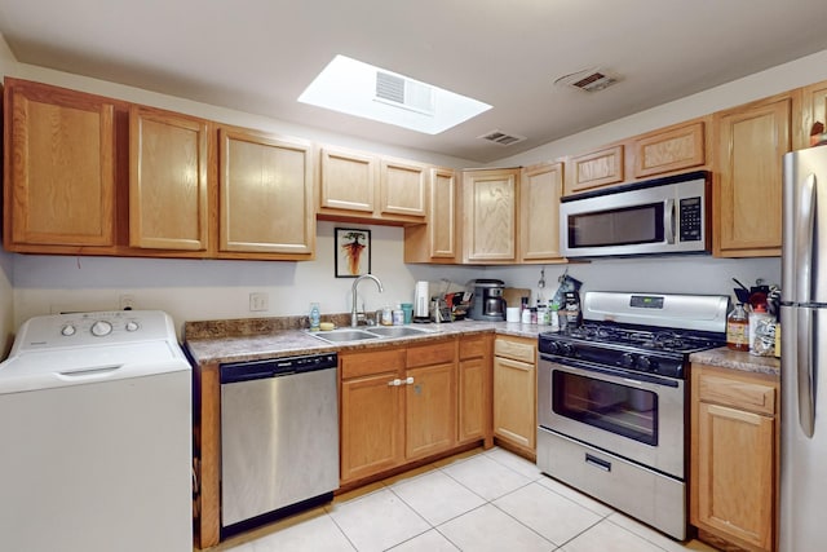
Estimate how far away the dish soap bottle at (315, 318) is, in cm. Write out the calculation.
Edges: (314, 302), (314, 330)
Real size ≈ 20.0 cm
Apparent size = 330 − 302 = 28 px
Focal length ≈ 400 px
Depth = focal length × real size / apparent size = 400 × 20.0 / 28 = 285.7 cm
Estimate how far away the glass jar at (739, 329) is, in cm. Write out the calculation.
Edges: (737, 303), (737, 350)
Real size ≈ 24.2 cm
Apparent size = 350 − 303 = 47 px
Depth = focal length × real size / apparent size = 400 × 24.2 / 47 = 206.0 cm
